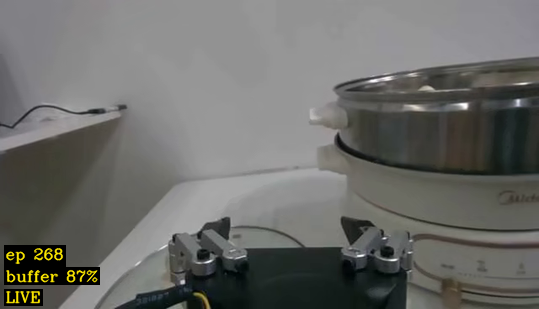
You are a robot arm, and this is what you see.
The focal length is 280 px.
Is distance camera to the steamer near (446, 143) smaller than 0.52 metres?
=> Yep
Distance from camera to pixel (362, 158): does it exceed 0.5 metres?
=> Nope
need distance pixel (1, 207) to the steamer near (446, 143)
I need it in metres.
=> 1.098
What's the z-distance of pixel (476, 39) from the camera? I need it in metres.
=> 0.590
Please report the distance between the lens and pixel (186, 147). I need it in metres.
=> 0.716
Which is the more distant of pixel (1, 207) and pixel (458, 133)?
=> pixel (1, 207)
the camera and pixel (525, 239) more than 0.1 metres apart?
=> Yep
